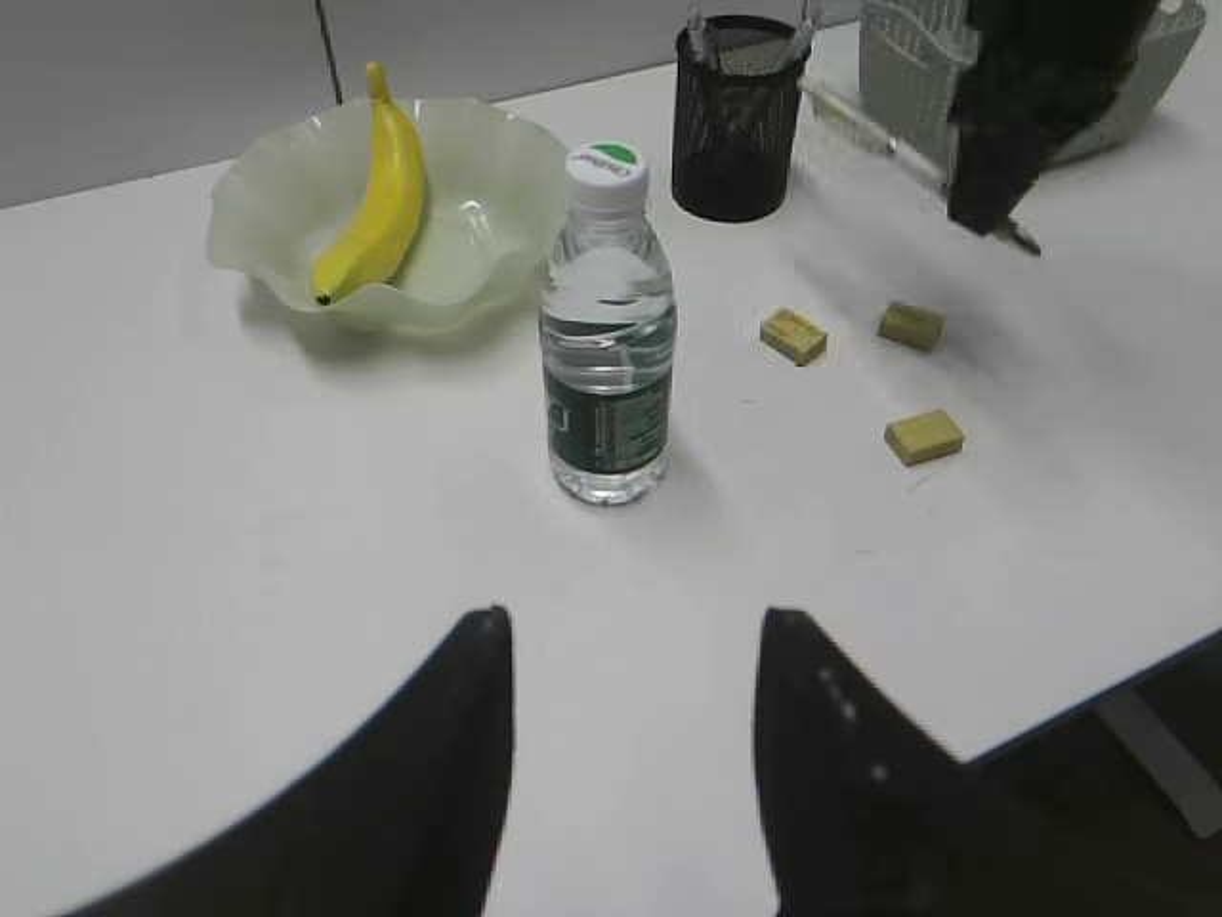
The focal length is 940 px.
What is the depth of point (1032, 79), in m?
0.373
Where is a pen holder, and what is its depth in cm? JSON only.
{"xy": [741, 119], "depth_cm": 56.1}
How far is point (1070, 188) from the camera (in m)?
0.638
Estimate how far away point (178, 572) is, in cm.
42.4
